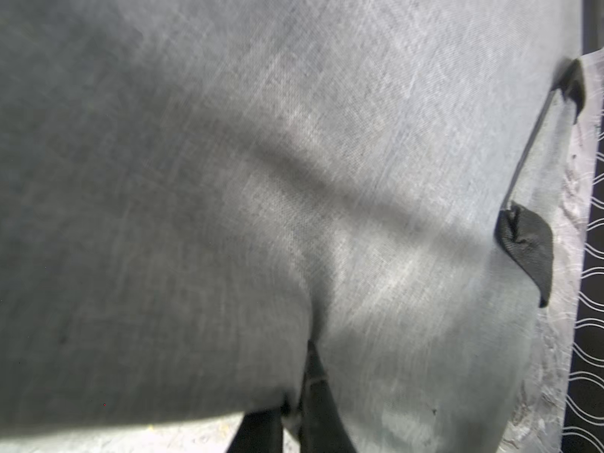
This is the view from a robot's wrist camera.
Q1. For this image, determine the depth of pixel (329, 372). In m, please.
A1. 0.135

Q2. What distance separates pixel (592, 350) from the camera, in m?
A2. 0.459

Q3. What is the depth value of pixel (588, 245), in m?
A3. 0.478

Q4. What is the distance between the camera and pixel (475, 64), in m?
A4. 0.128

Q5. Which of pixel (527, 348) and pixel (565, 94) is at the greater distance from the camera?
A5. pixel (527, 348)

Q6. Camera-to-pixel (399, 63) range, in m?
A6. 0.098

